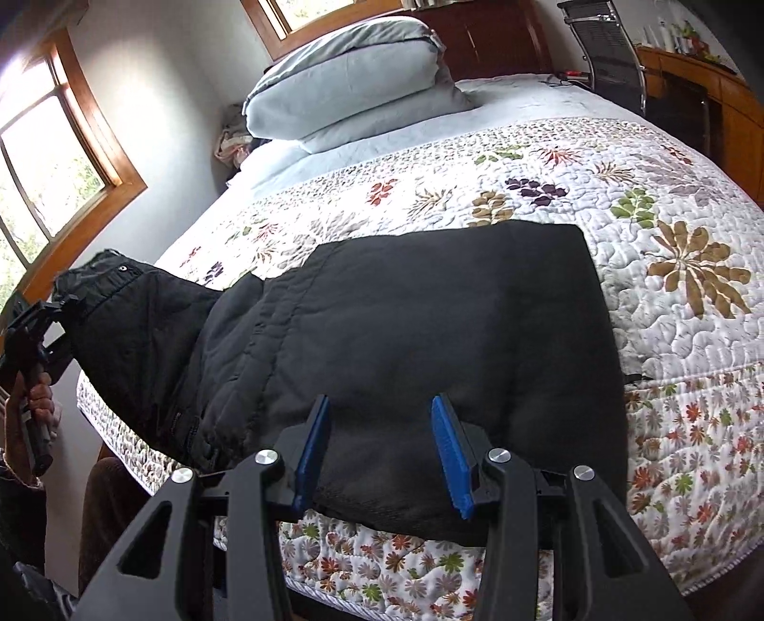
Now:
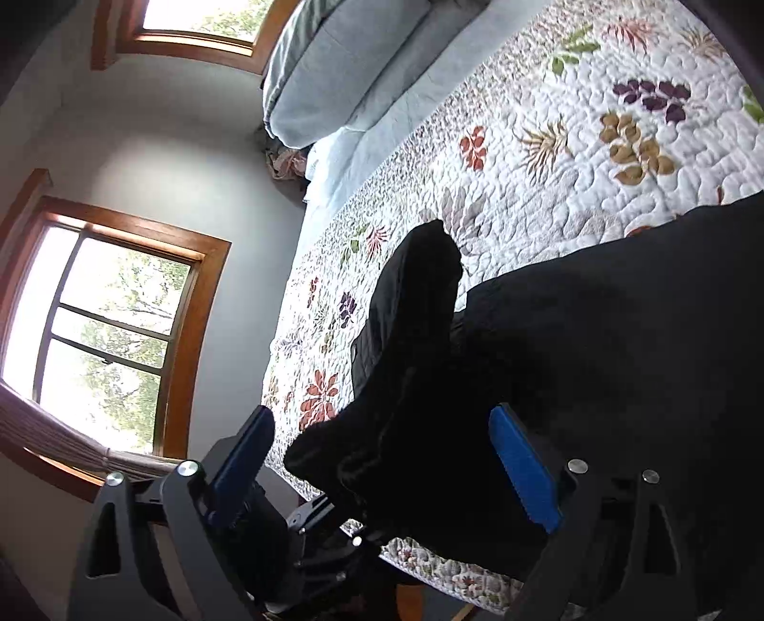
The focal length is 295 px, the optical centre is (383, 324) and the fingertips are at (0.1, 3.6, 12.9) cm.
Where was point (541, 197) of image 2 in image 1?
[406, 227]
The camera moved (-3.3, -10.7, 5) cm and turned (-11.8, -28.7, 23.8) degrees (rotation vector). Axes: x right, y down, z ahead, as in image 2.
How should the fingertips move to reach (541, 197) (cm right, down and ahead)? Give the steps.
Same point in image 1: (406, 227)
Lens distortion: too large to triangulate
Depth by eye ~ 25.4 cm
Right of the camera ~ 16.5 cm
Down from the camera ~ -13.2 cm
From the fingertips = (right, down, depth) - fingertips = (16.5, -13.2, 25.4) - (0.1, 3.6, 12.9) = (16.4, -16.8, 12.5) cm
Is that point where the fingertips would close? no
